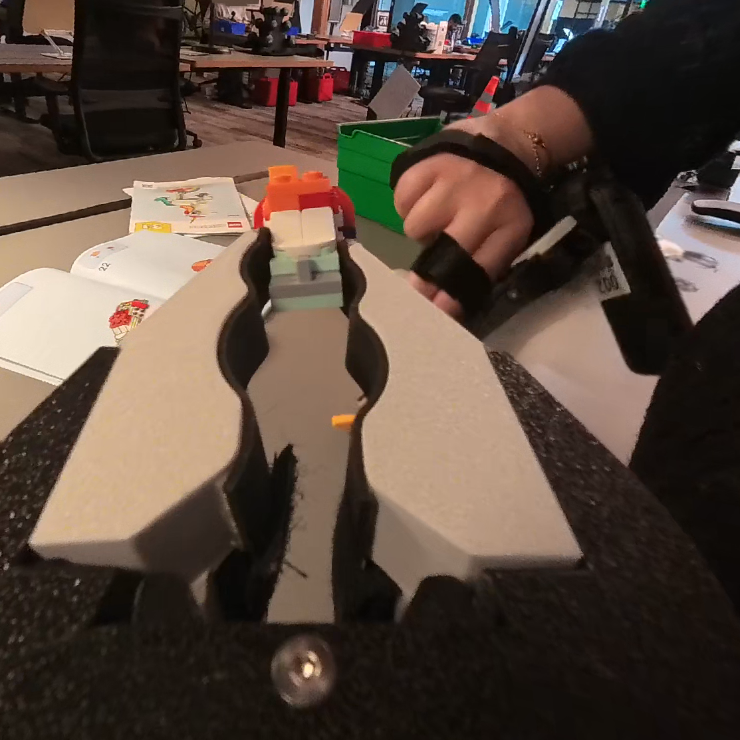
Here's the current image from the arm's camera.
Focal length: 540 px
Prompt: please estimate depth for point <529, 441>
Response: 84 mm.

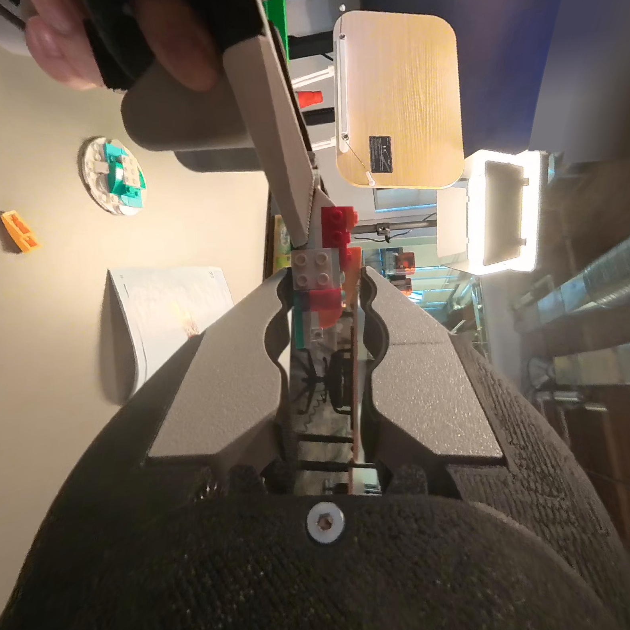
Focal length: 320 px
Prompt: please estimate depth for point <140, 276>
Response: 306 mm.

